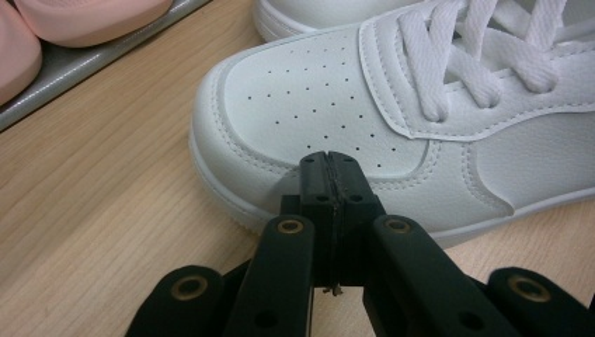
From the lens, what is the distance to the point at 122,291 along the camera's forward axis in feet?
0.446

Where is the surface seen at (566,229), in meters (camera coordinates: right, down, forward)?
(0.138, 0.031, 0.154)

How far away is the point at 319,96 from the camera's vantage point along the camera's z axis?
0.394 feet

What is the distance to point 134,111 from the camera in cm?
17.7

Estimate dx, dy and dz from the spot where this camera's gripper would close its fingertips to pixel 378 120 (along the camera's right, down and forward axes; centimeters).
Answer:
(2.1, -2.5, 0.4)

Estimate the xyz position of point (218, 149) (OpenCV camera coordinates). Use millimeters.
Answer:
(-31, -7, 119)

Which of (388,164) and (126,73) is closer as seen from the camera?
(388,164)

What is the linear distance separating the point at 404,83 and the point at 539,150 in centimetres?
5.7

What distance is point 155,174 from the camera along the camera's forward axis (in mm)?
161

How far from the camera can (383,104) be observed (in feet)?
0.378

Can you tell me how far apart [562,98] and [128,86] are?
8.37 inches

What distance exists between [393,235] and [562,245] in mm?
139

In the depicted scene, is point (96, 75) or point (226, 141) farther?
point (96, 75)

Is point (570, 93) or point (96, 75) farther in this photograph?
point (96, 75)

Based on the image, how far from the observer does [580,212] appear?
0.158 meters

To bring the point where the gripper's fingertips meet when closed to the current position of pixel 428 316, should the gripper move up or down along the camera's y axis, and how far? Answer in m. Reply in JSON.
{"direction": "down", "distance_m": 0.017}

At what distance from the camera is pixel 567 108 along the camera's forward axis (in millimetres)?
106

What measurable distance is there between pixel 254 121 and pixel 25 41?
0.496ft

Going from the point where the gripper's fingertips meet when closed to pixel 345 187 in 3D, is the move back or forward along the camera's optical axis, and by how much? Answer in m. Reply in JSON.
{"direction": "back", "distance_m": 0.028}

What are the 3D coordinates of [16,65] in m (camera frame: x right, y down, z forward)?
(-0.148, -0.054, 0.159)

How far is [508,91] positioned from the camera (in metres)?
0.109

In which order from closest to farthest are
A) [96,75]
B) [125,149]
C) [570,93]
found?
1. [570,93]
2. [125,149]
3. [96,75]

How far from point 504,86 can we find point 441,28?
0.103 ft

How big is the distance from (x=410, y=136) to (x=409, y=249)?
0.060 m

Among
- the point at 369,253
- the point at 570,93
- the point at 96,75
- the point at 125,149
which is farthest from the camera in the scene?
the point at 96,75

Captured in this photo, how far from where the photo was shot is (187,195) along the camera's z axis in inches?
6.16

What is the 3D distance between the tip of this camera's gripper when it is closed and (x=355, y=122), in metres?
0.028
